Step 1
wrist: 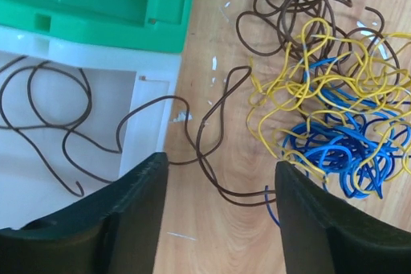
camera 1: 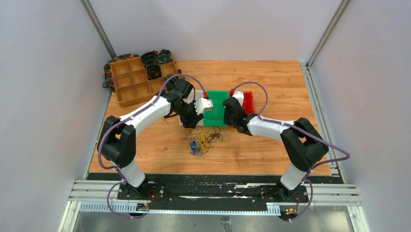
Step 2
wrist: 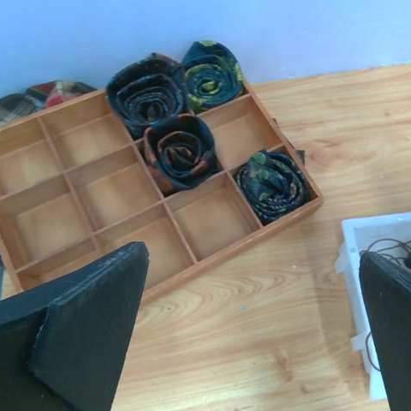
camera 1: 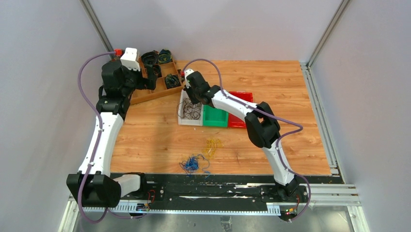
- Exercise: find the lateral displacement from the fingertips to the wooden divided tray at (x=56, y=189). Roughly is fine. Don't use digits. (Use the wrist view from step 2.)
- left by twenty-four centimetres
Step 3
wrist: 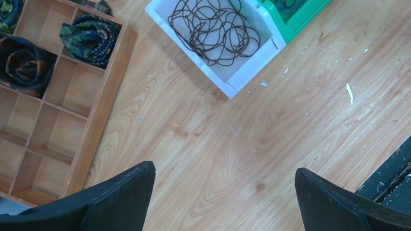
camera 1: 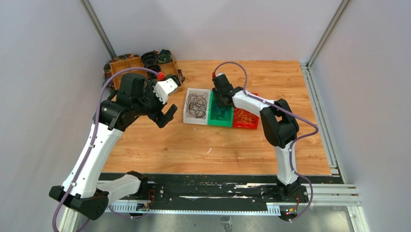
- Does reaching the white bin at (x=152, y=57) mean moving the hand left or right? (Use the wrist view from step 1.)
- left
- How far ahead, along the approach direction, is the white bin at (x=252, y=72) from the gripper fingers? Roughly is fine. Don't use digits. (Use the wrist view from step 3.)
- twenty-four centimetres
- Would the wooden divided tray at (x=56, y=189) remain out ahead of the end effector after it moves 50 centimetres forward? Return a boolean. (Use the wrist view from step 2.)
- false
